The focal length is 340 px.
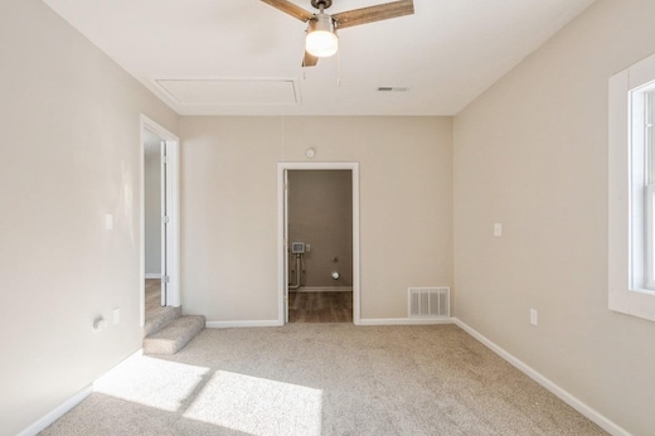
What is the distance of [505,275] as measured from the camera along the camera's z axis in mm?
3076

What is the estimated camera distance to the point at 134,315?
3.00 meters

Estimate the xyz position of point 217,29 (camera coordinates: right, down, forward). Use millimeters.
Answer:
(-746, -1271, 2260)

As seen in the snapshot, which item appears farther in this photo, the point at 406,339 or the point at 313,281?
the point at 313,281

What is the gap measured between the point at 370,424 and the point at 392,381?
0.62 m

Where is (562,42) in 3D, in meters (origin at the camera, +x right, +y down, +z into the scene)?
(1.58, -1.19, 2.33)

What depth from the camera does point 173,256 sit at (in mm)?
3888

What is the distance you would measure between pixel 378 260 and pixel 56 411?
3.18 metres

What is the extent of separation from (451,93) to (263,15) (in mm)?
2139

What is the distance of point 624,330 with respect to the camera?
190 cm

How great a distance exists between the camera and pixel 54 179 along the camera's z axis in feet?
6.76

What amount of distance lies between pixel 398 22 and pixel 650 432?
2674 millimetres

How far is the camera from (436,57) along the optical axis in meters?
2.70

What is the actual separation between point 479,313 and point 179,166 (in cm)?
373

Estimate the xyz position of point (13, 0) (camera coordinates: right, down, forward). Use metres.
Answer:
(-1.69, -1.17, 1.77)

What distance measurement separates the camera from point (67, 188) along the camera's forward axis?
85.4 inches

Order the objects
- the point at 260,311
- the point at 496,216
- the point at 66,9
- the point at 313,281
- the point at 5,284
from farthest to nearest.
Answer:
the point at 313,281, the point at 260,311, the point at 496,216, the point at 66,9, the point at 5,284

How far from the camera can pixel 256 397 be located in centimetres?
236

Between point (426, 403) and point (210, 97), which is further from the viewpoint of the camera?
point (210, 97)

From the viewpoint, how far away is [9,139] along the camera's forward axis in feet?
5.72

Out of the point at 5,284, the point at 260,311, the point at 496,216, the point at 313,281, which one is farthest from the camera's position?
the point at 313,281

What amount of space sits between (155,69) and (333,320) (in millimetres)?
3320
